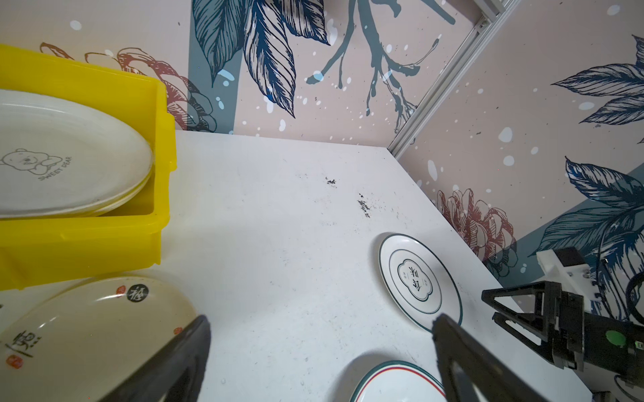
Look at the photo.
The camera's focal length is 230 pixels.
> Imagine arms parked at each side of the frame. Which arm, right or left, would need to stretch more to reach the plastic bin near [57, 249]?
right
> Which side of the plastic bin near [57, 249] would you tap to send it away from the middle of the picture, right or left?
right
